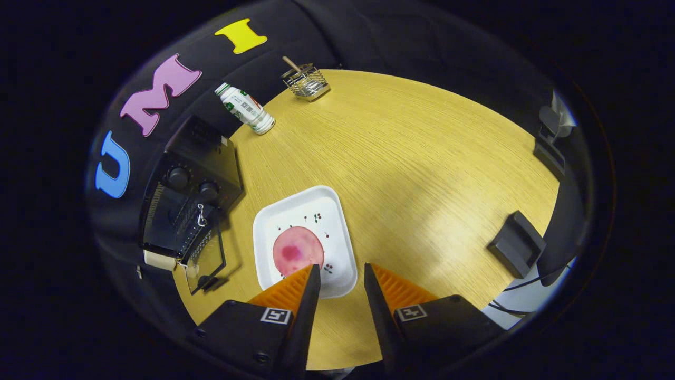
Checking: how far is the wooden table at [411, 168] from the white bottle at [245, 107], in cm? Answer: 37.7 centimeters.
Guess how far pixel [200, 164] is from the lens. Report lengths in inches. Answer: 8.2 inches.
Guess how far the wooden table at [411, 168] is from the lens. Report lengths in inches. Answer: 8.3 inches.
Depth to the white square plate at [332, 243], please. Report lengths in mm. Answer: 210 millimeters.
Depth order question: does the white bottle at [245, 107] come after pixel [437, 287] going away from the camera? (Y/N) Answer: Y.
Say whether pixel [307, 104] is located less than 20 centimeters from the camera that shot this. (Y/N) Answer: N.
